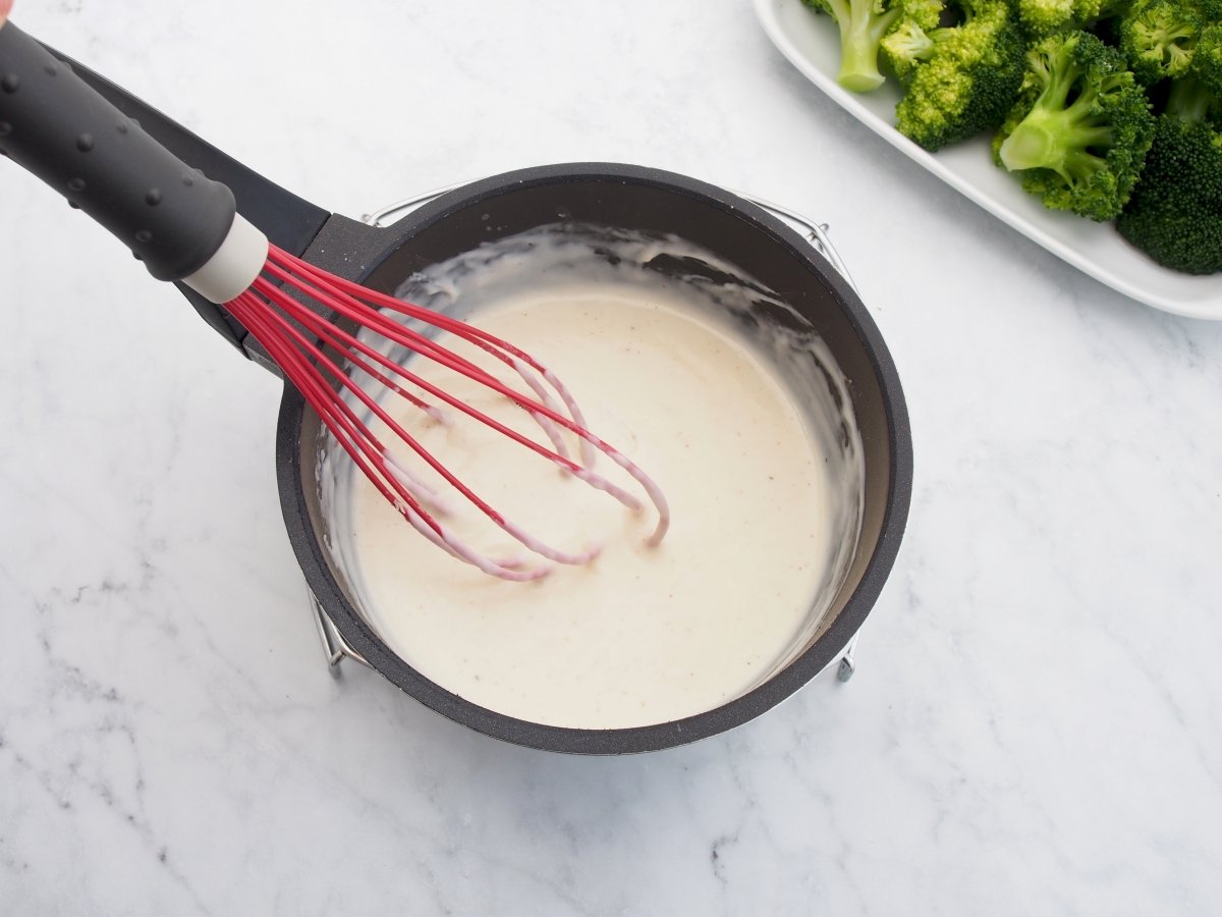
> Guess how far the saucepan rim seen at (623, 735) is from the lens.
17.9 in
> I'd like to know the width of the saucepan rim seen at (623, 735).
6.6 in
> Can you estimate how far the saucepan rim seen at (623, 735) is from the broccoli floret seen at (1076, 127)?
10.3 in
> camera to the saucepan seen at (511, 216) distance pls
20.9 in
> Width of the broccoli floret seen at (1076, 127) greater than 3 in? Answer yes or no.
No
